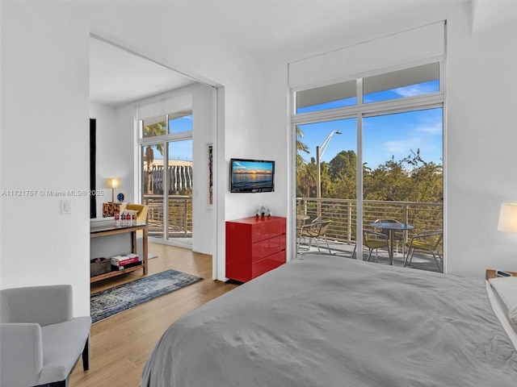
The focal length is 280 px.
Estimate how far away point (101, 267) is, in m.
3.48
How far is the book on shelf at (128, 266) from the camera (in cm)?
370.3
